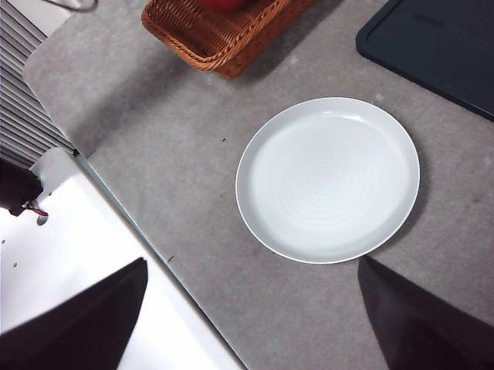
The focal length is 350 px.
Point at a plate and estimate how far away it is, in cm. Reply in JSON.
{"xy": [328, 173], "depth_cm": 37.2}
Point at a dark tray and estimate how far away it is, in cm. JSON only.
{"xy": [436, 42], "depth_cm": 38.6}
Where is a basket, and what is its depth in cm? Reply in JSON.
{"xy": [201, 45], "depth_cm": 51.0}
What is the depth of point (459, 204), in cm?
31.9
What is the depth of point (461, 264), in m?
0.300
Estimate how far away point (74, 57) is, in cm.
62.7
